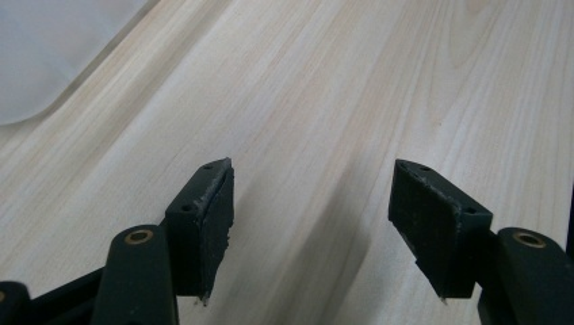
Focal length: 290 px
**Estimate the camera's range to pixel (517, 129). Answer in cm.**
14.4

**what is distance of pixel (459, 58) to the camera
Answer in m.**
0.156

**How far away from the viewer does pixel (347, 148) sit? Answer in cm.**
13.1

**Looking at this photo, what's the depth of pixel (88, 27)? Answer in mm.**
116

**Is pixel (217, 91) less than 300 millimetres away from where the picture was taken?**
Yes.

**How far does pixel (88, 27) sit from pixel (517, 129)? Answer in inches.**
7.8

